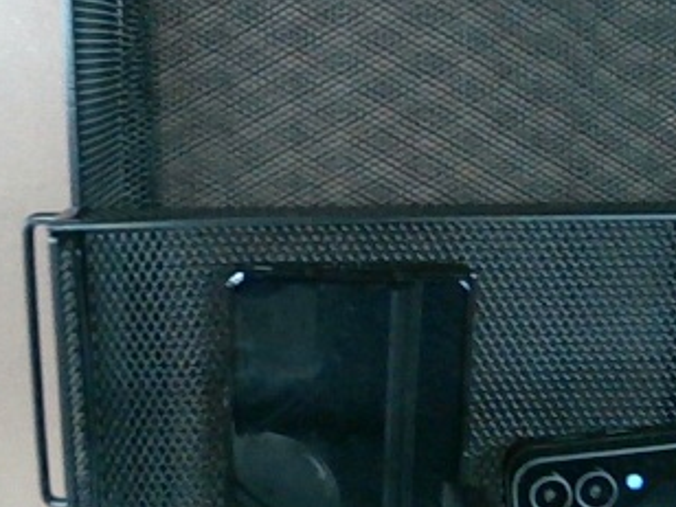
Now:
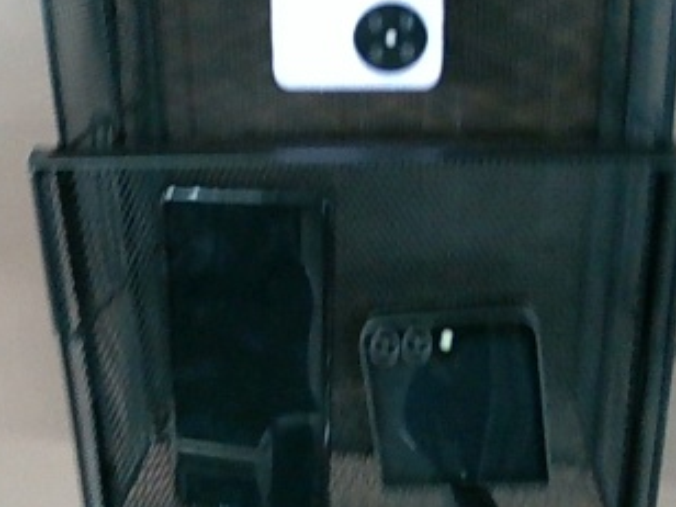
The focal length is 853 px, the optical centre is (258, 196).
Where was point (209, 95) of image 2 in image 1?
[220, 171]
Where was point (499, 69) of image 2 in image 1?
[576, 140]
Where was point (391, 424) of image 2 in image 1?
out of view
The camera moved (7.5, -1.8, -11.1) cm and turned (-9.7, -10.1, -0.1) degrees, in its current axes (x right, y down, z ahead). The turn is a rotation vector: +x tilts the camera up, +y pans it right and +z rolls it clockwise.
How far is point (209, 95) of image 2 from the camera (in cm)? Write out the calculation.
In image 1: (220, 171)
Lens distortion: small
Without the rotation = (220, 171) rotated by (9.7, 10.1, 0.1) degrees = (372, 23)
Shift in x = 372 - 209 = 163 px
Pixels from centre = 372 - 258 = 114 px
Depth = (focal length * move right - pixels from centre * move ahead) / shift = (853 * 7.5 - 114 * (-11.1)) / 163 = (6397.5 - (-1265.4)) / 163 = 7662.9 / 163 = 47.0 cm
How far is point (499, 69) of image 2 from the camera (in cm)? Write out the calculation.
In image 1: (576, 140)
Lens distortion: small
Without the rotation = (576, 140) rotated by (9.7, 10.1, 0.1) degrees = (774, -20)
Shift in x = 774 - 499 = 275 px
Pixels from centre = 774 - 258 = 516 px
Depth = (focal length * move right - pixels from centre * move ahead) / shift = (853 * 7.5 - 516 * (-11.1)) / 275 = (6397.5 - (-5727.6)) / 275 = 12125.1 / 275 = 44.1 cm
